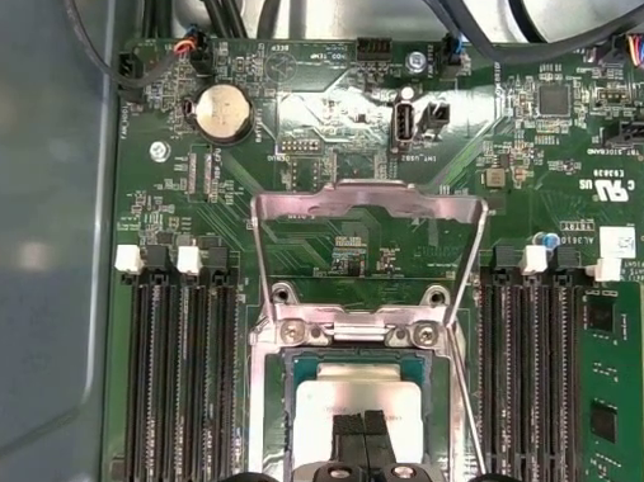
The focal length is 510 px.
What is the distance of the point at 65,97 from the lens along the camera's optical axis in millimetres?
157

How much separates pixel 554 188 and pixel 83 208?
0.167 meters

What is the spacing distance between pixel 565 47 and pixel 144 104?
156 millimetres

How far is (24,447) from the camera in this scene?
0.141 meters

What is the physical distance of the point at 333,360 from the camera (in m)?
0.175

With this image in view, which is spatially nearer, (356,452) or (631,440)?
(356,452)

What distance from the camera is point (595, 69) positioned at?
18.5cm

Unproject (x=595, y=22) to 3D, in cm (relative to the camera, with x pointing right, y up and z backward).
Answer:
(11.1, 8.9, -19.9)

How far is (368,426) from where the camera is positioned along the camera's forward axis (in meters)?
0.149

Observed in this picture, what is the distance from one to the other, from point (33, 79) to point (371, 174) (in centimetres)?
10.9

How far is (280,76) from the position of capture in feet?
0.615

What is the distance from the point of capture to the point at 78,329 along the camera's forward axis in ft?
0.551

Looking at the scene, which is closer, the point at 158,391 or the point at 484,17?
the point at 158,391

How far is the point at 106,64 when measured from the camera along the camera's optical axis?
16.6cm

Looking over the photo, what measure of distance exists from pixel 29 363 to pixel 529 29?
20.5cm

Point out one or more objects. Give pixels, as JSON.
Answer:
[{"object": "cpu cover", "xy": [366, 203]}]

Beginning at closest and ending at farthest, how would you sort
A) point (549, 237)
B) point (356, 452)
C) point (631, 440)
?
point (356, 452) < point (631, 440) < point (549, 237)

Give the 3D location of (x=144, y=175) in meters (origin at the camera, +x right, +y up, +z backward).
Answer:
(-0.066, 0.024, -0.186)
